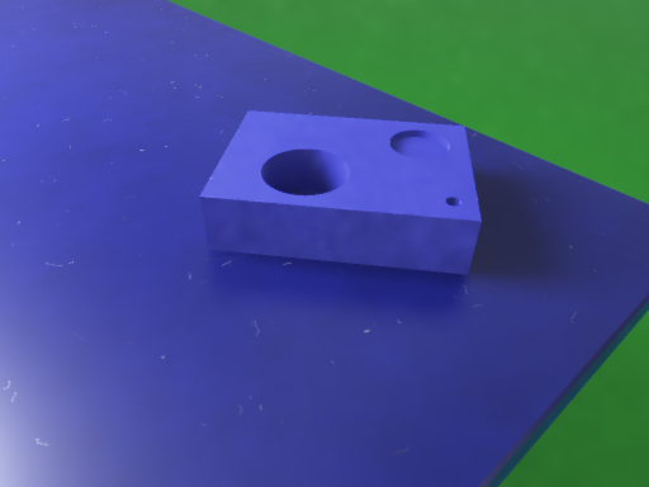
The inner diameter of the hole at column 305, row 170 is 5cm.
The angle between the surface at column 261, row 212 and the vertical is 0°.
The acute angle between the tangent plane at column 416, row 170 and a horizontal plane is 0°.
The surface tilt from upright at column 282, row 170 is 0°.
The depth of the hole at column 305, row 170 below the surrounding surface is 3cm.
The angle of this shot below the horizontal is 39°.
